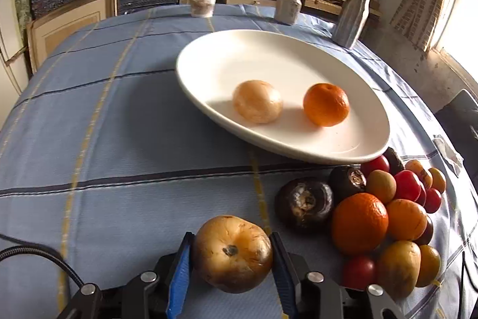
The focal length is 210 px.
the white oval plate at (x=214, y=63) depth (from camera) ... 225 millimeters.
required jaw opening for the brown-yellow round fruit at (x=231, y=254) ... 43 millimeters.
